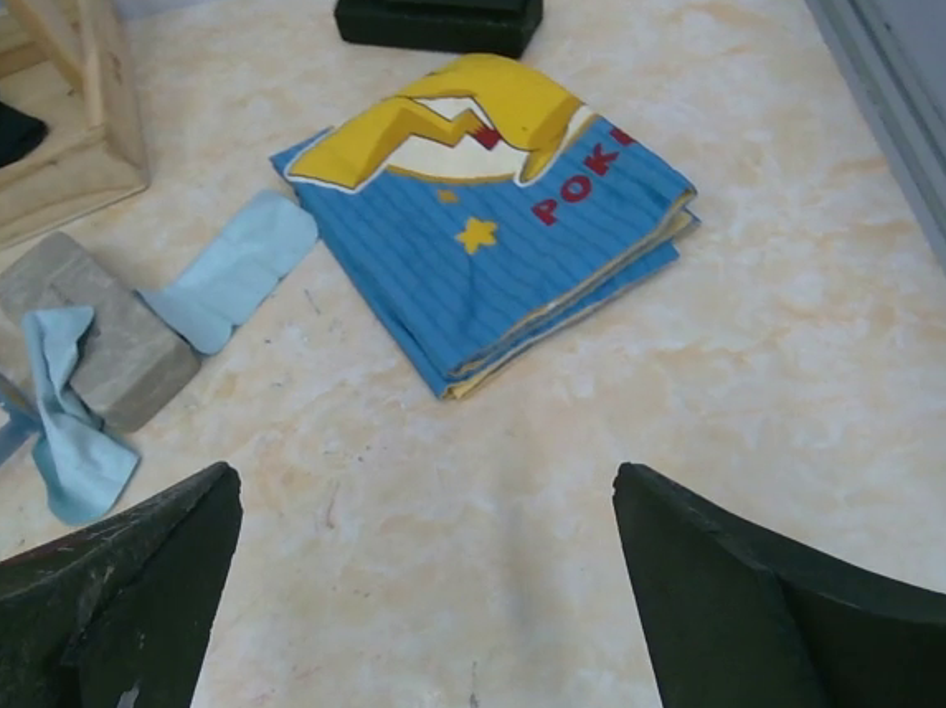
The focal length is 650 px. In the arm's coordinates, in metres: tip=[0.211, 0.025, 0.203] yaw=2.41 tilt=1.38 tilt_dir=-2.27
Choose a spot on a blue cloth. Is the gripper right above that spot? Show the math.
Blue cloth: pixel (464, 311)
Spot straight below the gripper: (510, 615)
Offset right in the picture ≈ -0.015 m
Offset up in the picture ≈ 0.163 m
Picture right, in the arm's axes = (cos(yaw), sin(yaw)) = (cos(2.41), sin(2.41)) = (-0.744, 0.668)
Picture up, in the arm's axes = (-sin(yaw), cos(yaw)) = (-0.668, -0.744)
Move = offset right · picture right + offset up · picture up = -0.015 · (-0.744, 0.668) + 0.163 · (-0.668, -0.744) = (-0.098, -0.131) m
Goal = tip + move = (0.211, 0.025) + (-0.098, -0.131) = (0.113, -0.106) m
Length of the move = √((-0.098)² + (-0.131)²) = 0.164 m
Lined up (within 0.02 m)? 0.164 ≥ 0.02, so no
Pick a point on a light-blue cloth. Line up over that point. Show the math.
Light-blue cloth: pixel (86, 467)
Spot straight below the gripper: (510, 615)
Offset right in the picture ≈ -0.245 m
Offset up in the picture ≈ 0.088 m
Picture right, in the arm's axes = (cos(yaw), sin(yaw)) = (cos(2.41), sin(2.41)) = (-0.744, 0.668)
Picture up, in the arm's axes = (-sin(yaw), cos(yaw)) = (-0.668, -0.744)
Move = offset right · picture right + offset up · picture up = -0.245 · (-0.744, 0.668) + 0.088 · (-0.668, -0.744) = (0.123, -0.229) m
Goal = tip + move = (0.211, 0.025) + (0.123, -0.229) = (0.334, -0.204) m
Length of the move = √(0.123² + (-0.229)²) = 0.260 m
Lined up to begin with (within 0.02 m)? 0.260 ≥ 0.02, so no
